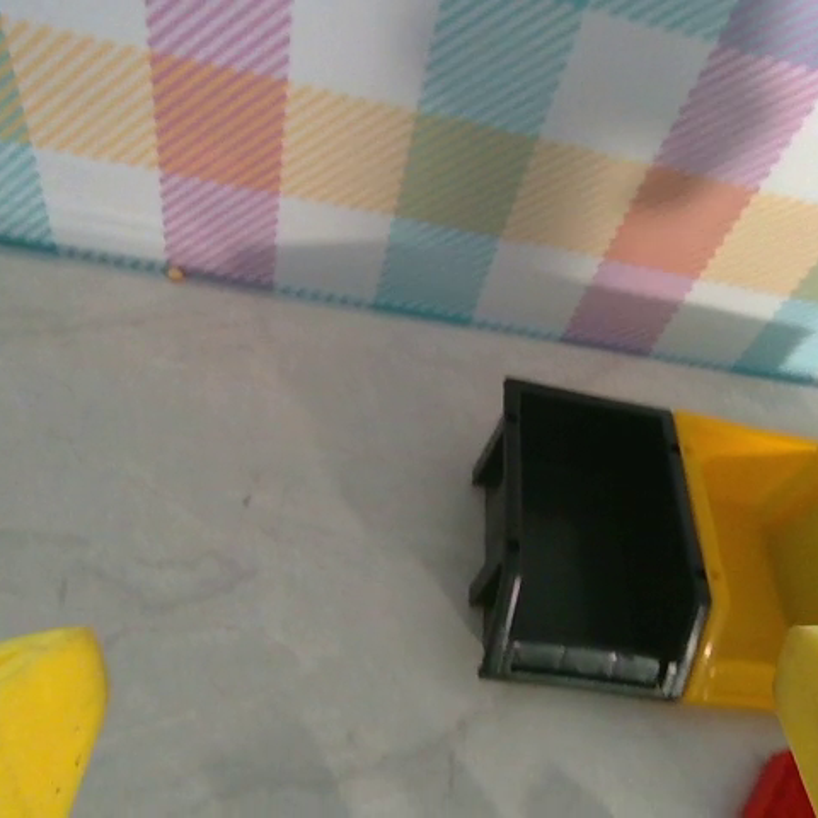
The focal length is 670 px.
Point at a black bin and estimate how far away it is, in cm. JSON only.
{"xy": [590, 588], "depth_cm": 44.5}
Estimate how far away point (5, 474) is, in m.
0.404
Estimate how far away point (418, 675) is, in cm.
38.8
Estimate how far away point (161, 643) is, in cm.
36.6
